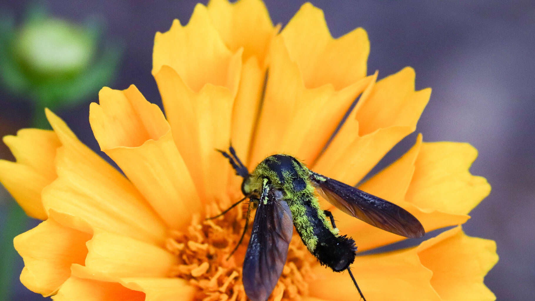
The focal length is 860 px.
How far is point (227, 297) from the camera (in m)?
0.08
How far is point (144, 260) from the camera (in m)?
0.08
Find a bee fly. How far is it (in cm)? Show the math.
Location: (310, 221)
Endpoints: (213, 217), (421, 224)
Size in the image = √((421 − 213)² + (224 − 217)²) = 208 px
Physical size ≈ 1.9 cm
Depth = focal length × physical size / size in the image = 860 × 1.9 / 208 = 7.9 cm
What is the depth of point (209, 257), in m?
0.08
